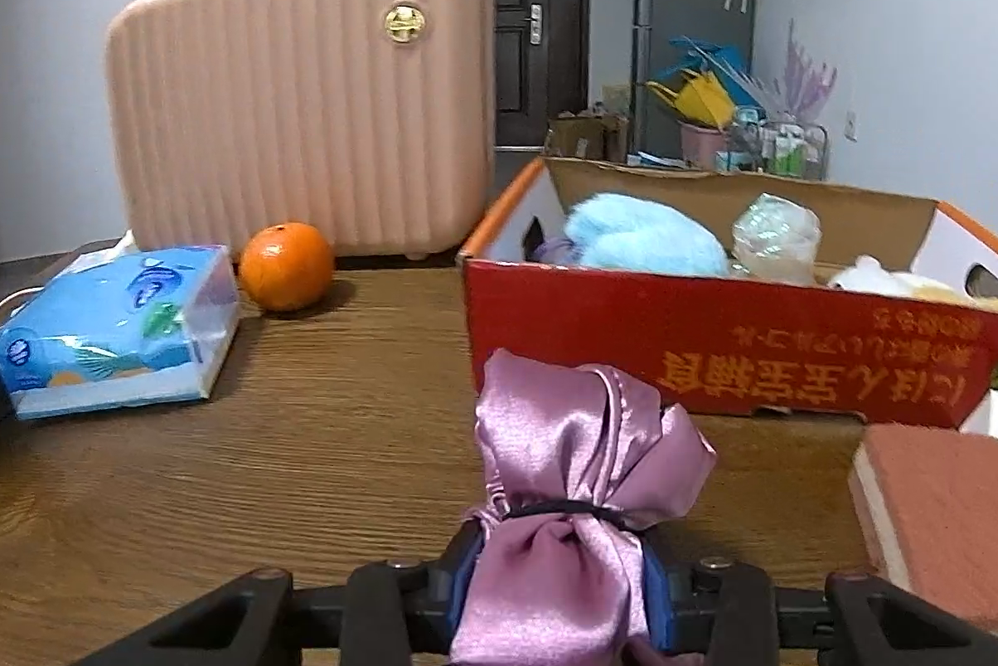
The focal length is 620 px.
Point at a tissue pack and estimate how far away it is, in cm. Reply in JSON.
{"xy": [134, 328], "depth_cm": 25.7}
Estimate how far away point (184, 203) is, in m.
0.40
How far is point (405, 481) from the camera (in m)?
0.24
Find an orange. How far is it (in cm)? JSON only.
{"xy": [286, 268], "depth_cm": 35.2}
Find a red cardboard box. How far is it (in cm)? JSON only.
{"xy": [738, 347], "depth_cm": 26.0}
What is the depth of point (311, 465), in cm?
24.9
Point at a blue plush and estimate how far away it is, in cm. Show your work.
Location: (613, 230)
Endpoints: (564, 226), (718, 242)
Span in pixels = √((718 - 564)² + (242 - 226)²) = 155 px
True span ≈ 7.9 cm
Depth = focal length × true span / span in pixels = 620 × 7.9 / 155 = 31.6 cm
